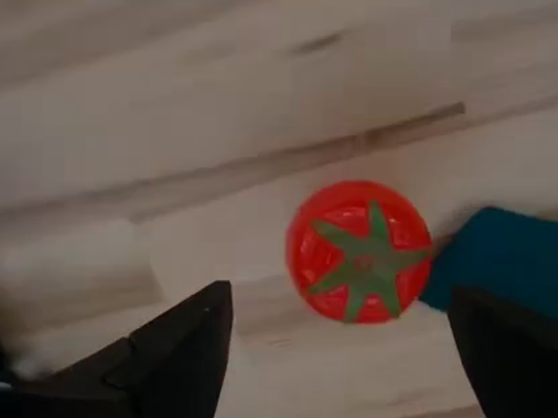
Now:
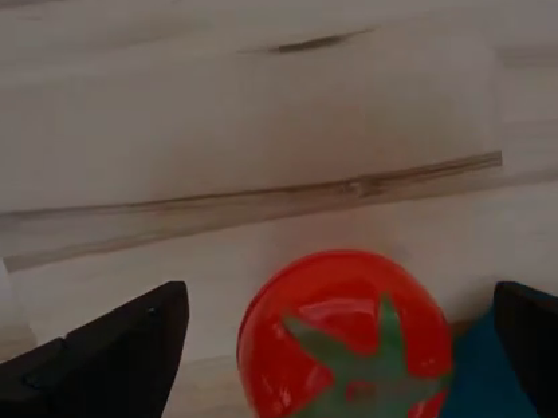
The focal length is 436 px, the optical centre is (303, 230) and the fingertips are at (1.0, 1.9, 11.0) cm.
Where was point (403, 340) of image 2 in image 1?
[386, 228]
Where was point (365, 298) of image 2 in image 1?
[361, 205]
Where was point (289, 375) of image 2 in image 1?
[315, 258]
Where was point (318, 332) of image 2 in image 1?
[332, 229]
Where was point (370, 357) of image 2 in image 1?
[367, 240]
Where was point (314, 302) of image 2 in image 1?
[329, 212]
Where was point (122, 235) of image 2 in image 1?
[209, 190]
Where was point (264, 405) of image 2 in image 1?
[303, 281]
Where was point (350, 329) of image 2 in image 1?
[353, 225]
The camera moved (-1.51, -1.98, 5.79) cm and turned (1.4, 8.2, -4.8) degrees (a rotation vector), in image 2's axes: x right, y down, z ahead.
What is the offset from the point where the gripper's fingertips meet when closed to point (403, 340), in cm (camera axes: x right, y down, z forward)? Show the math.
Same point in image 1: (386, 228)
Lens distortion: small
Corrected for the turn = (386, 228) rotated by (-1.4, -8.2, 4.8) degrees = (322, 243)
Shift in y = 243 - 340 = -97 px
Pixels from centre = 243 - 230 = 13 px
Depth = (focal length · move down - pixels from centre · move ahead) / shift = (436 · (-1.98) - 13 · 5.79) / (-97) = (-863.28 - 75.27) / (-97) = -938.55 / (-97) = 9.7 cm
Right of the camera = (x - centre x) · depth / focal length = (403 - 303) · 9.7 / 436 = 2.2 cm
Down from the camera = (y - centre y) · depth / focal length = (340 - 230) · 9.7 / 436 = 2.4 cm
Offset = (right, down, depth) - fingertips = (2.2, 2.4, 9.7) - (1.0, 1.9, 11.0) = (1.2, 0.5, -1.3) cm
Between the fingers? yes
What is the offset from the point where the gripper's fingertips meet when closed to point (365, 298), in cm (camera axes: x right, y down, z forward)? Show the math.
Same point in image 1: (361, 205)
Lens distortion: small
Corrected for the turn = (361, 205) rotated by (-1.4, -8.2, 4.8) degrees = (300, 218)
Shift in y = 218 - 298 = -80 px
Pixels from centre = 218 - 230 = -12 px
Depth = (focal length · move down - pixels from centre · move ahead) / shift = (436 · (-1.98) - (-12) · 5.79) / (-80) = (-863.28 - (-69.48)) / (-80) = -793.8 / (-80) = 9.9 cm
Right of the camera = (x - centre x) · depth / focal length = (365 - 303) · 9.9 / 436 = 1.4 cm
Down from the camera = (y - centre y) · depth / focal length = (298 - 230) · 9.9 / 436 = 1.5 cm
Offset = (right, down, depth) - fingertips = (1.4, 1.5, 9.9) - (1.0, 1.9, 11.0) = (0.4, -0.4, -1.1) cm
Between the fingers? yes
